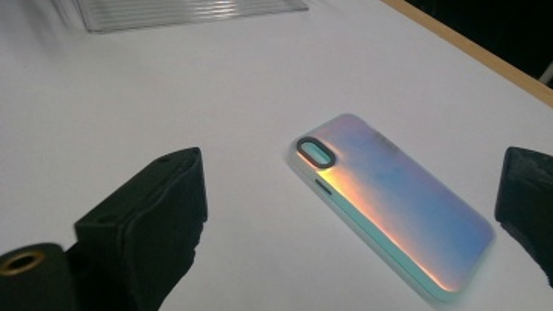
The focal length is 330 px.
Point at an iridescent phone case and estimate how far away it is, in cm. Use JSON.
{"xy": [393, 199], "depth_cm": 22.0}
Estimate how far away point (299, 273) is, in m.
0.185
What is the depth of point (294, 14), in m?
0.411
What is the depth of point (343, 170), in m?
0.230
